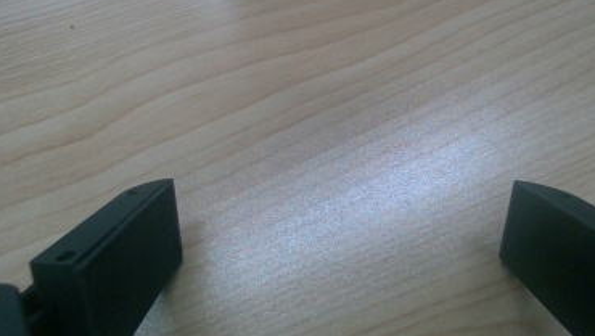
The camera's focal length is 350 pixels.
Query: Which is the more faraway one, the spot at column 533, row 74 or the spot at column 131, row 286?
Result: The spot at column 533, row 74.
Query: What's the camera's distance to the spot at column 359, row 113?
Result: Approx. 12.1 cm.
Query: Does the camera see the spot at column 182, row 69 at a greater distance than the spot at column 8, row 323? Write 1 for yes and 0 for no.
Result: 1
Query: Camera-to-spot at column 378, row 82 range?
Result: Approx. 12.7 cm.
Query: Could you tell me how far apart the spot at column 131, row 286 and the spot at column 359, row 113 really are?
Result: Approx. 8.7 cm.
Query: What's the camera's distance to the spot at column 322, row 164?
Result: Approx. 11.2 cm.
